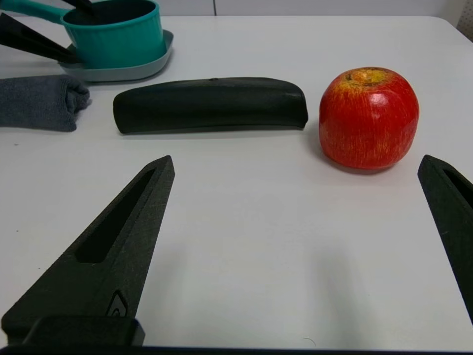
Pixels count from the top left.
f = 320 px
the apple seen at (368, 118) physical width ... 7 cm
